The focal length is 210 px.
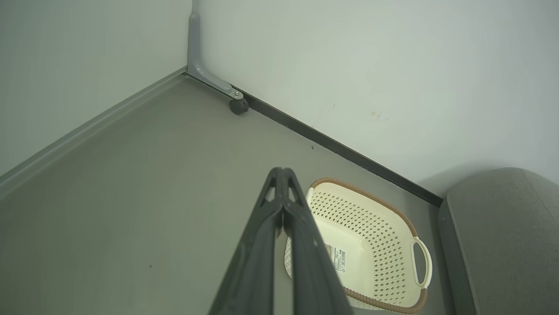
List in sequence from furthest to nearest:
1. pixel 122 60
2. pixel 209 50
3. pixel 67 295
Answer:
pixel 209 50
pixel 122 60
pixel 67 295

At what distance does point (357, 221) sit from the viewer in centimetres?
58.7

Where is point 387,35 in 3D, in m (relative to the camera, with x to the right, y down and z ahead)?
(0.269, -0.333, 0.523)

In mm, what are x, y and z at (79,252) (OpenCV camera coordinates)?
(-378, 160, 383)

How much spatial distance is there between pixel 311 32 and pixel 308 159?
38.2 centimetres

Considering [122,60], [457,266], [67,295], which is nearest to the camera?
[67,295]

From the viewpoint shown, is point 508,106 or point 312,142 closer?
point 508,106

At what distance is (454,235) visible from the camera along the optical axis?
0.626m

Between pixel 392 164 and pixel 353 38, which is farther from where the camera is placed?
pixel 392 164

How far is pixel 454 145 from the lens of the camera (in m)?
0.647

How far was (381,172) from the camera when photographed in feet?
2.632

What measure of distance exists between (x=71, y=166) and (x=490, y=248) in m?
1.025

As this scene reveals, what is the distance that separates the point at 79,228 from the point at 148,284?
18.1 cm

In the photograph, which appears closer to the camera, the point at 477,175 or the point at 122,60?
the point at 122,60

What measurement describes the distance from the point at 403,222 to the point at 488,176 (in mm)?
366

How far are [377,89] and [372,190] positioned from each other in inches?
13.50

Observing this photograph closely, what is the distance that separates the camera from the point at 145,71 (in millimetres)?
553

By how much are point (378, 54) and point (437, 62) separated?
5.79 inches

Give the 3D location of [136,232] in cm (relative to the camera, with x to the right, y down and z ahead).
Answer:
(-30.0, 13.5, 43.8)

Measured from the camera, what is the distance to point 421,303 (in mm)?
398

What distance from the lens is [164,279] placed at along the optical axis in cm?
40.9

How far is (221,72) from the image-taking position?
2.437ft

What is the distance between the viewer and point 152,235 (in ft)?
1.463
